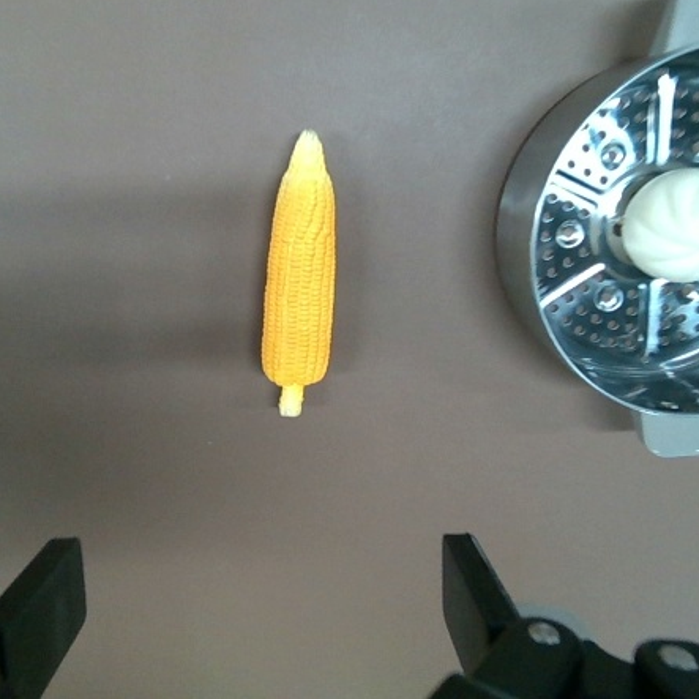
What two moves in the plane perpendicular to the gripper's axis would put the TCP in line with the bun, in inches? right 10.5 inches, up 3.8 inches
How far does the hand need to go straight ahead to be even with the bun, in inches? around 9.8 inches
